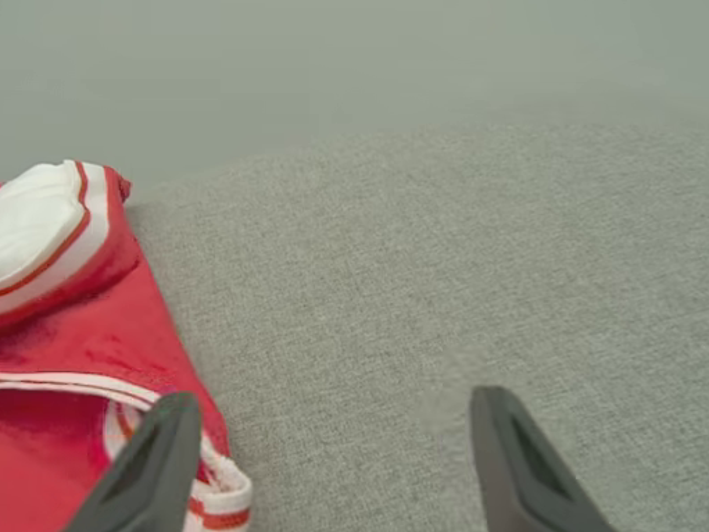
the spot at x=181, y=79 z-depth:
0.695 m
viewer distance to the spot at x=351, y=206:
0.328 m
camera range to the spot at x=226, y=339:
0.250 m
closer one (the spot at x=623, y=238, the spot at x=588, y=181):
the spot at x=623, y=238
